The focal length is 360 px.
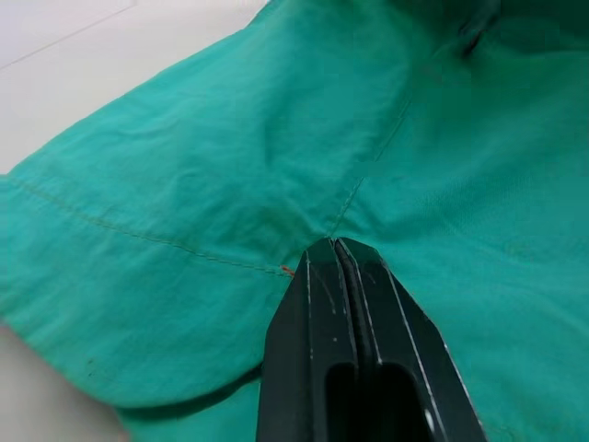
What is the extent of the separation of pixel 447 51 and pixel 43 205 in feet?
0.460

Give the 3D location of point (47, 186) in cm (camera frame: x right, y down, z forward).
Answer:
(-6.7, -0.9, 9.7)

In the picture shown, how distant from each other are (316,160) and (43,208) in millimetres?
74

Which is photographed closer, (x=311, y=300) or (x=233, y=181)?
(x=311, y=300)

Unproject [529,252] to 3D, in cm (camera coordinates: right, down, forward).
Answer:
(6.1, 0.9, 9.3)

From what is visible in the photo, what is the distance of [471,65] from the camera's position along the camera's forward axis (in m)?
0.129

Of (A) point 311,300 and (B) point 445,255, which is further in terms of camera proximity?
(B) point 445,255

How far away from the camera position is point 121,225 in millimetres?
89

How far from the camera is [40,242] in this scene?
0.288 feet

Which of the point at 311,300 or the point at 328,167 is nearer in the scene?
the point at 311,300

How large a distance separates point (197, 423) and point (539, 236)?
0.314ft

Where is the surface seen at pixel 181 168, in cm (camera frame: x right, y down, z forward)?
(-3.0, -1.4, 9.7)

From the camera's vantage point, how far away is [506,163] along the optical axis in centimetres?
10.7

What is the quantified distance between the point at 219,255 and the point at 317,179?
36 millimetres

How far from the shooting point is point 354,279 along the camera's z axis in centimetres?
7.1

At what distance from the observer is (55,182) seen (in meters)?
0.097

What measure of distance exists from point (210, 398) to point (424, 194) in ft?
0.253

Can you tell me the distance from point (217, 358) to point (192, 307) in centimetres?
1.3

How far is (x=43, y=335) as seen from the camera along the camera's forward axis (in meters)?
0.077

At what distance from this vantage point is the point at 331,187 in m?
0.105

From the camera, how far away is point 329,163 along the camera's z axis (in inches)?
4.25
